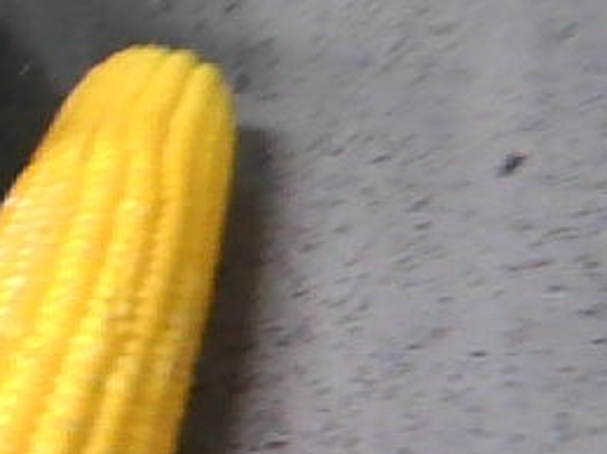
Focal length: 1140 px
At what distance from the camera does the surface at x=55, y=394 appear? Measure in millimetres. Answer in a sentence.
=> Seen from the camera, the surface at x=55, y=394 lies at a depth of 205mm.
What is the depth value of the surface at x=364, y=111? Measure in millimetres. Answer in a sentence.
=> The surface at x=364, y=111 is at a depth of 304mm.
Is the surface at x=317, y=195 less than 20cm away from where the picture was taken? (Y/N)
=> N
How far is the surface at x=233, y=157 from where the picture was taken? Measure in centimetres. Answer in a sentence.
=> The depth of the surface at x=233, y=157 is 29.7cm.
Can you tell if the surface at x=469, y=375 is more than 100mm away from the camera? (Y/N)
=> Y
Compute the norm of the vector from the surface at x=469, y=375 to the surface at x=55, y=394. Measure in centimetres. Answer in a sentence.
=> The surface at x=469, y=375 and the surface at x=55, y=394 are 9.0cm apart.
